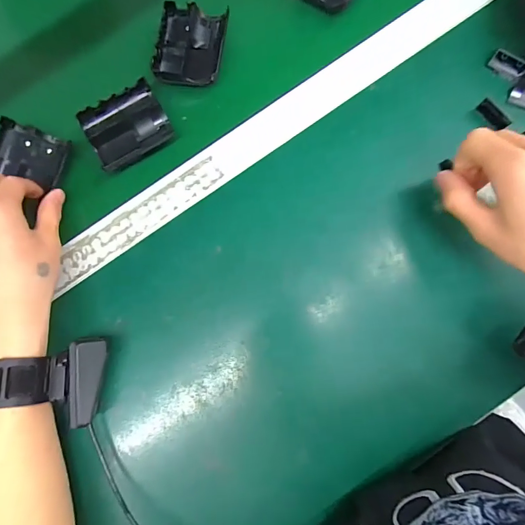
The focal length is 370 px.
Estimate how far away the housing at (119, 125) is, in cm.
36.4
